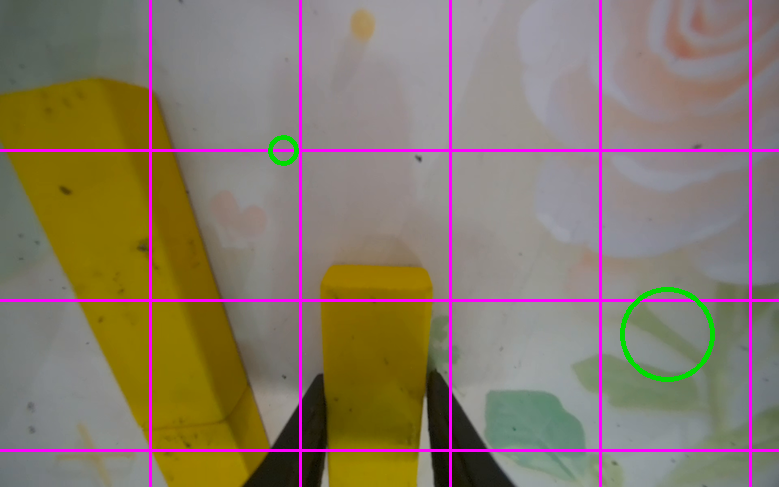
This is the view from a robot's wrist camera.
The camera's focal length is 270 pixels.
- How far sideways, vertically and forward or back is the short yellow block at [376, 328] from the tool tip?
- left by 0.002m, up by 0.033m, back by 0.006m
